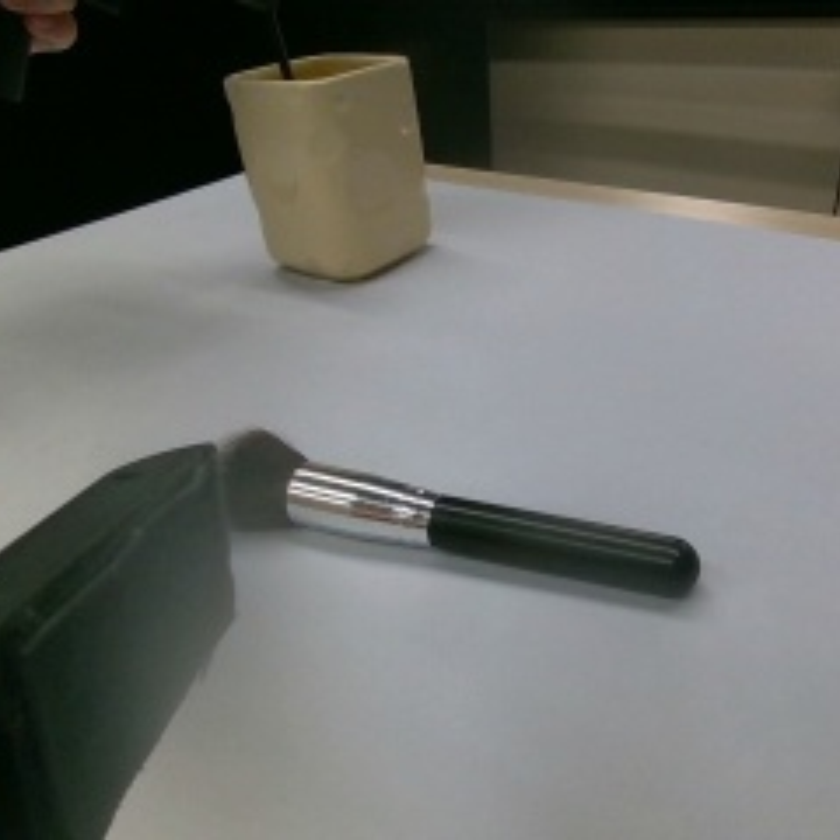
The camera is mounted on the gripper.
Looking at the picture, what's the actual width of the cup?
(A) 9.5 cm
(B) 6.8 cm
A
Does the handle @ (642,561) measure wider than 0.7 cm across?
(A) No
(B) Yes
B
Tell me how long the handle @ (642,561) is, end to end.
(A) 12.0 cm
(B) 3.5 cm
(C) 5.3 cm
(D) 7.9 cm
D
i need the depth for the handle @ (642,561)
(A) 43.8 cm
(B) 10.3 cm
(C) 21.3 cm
C
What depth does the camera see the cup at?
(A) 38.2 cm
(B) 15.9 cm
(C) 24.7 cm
A
